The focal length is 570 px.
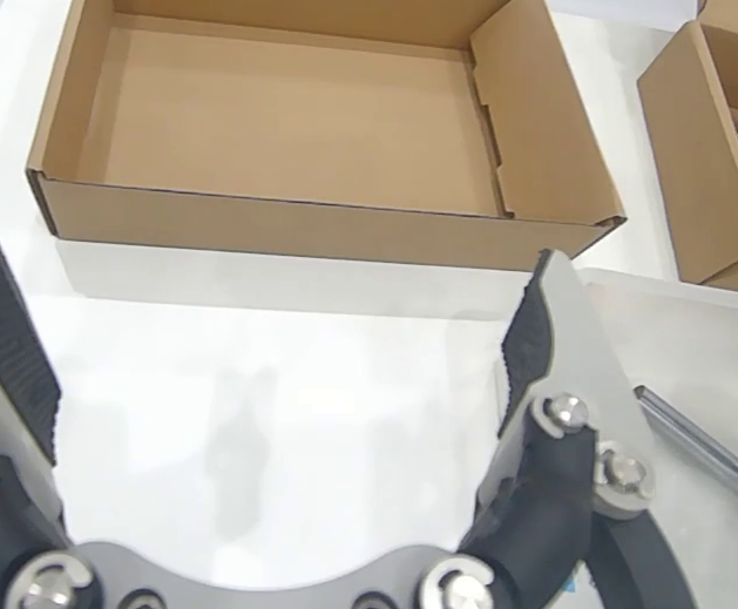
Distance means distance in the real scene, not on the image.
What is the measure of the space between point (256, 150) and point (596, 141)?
0.205 metres

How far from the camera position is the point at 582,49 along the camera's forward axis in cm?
51.3

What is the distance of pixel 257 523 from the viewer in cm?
28.4

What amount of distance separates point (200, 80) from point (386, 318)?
21.3 cm

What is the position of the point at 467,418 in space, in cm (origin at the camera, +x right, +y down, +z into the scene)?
(5.3, 6.2, 34.3)

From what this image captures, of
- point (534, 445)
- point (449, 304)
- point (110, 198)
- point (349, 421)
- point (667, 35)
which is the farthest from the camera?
point (667, 35)

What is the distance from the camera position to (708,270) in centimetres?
41.1

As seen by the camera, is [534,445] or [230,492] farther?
[230,492]

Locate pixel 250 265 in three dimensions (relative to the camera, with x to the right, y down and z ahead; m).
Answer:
(-0.070, -0.023, 0.335)

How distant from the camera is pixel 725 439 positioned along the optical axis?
1.286 feet

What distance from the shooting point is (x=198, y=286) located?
319mm

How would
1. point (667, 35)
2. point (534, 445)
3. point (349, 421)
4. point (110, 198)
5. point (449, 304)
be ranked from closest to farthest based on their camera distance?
point (534, 445), point (110, 198), point (349, 421), point (449, 304), point (667, 35)

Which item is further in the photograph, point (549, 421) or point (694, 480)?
point (694, 480)

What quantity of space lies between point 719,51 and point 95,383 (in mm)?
528

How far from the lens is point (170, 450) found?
282 millimetres

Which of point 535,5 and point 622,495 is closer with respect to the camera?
point 622,495

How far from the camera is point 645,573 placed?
0.090 meters

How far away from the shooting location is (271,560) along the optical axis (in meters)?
0.280

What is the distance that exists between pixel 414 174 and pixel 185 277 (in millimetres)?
177

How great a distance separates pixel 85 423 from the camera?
0.271m

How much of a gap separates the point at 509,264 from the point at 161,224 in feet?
0.721

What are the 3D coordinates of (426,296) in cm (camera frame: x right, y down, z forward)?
(3.4, -0.6, 36.6)

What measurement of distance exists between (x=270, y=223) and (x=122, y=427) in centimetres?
13.3
